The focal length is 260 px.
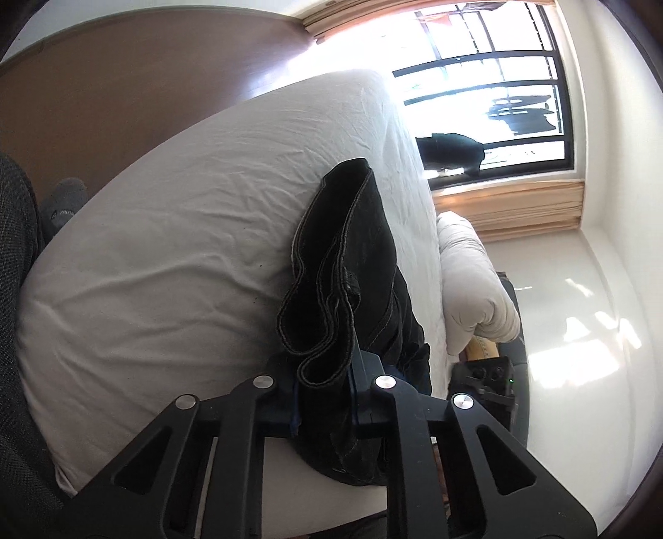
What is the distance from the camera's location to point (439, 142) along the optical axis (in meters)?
2.41

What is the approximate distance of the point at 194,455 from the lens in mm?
54

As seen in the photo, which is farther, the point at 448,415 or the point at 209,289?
the point at 209,289

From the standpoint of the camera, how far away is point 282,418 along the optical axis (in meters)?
0.07

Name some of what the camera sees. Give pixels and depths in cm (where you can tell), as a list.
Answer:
- black pants (343, 265)
- window (489, 103)
- white bed (165, 257): 10.6 cm
- white pillow (473, 286)

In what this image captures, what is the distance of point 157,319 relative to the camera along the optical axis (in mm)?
96

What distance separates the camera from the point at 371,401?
7.7 centimetres

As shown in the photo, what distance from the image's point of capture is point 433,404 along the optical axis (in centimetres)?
7.3

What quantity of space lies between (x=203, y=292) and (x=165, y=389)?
0.173 feet

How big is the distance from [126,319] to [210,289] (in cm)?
4.8

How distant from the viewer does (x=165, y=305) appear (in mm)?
101

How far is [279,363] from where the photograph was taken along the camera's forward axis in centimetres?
9.6

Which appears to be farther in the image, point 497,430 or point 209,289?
point 209,289

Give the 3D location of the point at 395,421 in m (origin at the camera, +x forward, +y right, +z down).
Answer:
(0.063, 0.021, 0.044)

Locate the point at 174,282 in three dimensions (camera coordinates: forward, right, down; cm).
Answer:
(10.7, -7.2, 0.6)

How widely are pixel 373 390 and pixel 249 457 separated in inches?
1.84

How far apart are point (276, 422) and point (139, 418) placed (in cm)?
6.8

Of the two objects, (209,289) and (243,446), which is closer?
(243,446)
